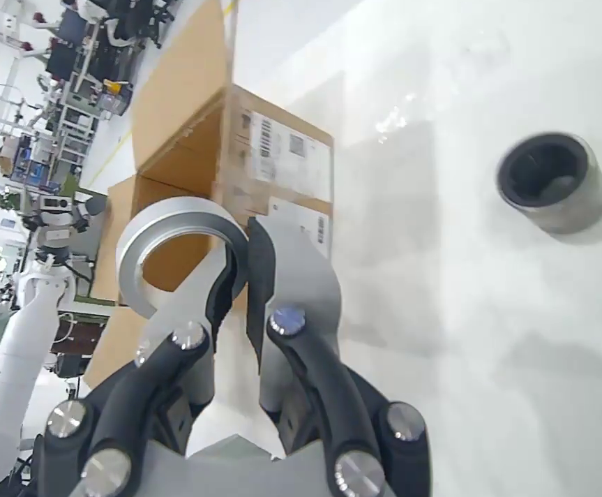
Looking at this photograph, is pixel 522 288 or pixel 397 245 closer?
pixel 522 288

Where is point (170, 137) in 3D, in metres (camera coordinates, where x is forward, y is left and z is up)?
(0.438, 0.182, 0.155)

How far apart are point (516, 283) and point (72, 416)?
1.011ft

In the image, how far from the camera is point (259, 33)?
191.2 centimetres

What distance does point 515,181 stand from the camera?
0.237 metres

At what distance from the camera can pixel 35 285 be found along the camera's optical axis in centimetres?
55.9

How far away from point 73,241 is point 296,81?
49.9 cm

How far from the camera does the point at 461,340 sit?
0.996 ft

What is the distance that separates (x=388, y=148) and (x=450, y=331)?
8.04 inches

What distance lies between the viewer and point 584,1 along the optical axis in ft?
0.887

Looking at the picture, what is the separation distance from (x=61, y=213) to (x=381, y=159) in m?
0.558

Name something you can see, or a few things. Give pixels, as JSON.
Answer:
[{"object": "silver ring", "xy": [129, 268]}]

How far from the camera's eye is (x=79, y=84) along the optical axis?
3924mm

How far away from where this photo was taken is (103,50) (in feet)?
12.701

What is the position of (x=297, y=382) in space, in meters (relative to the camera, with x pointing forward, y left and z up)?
(0.083, 0.001, -0.033)

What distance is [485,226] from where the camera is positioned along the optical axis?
305mm

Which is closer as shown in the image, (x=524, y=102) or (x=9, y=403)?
(x=524, y=102)

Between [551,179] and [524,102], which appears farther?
[524,102]
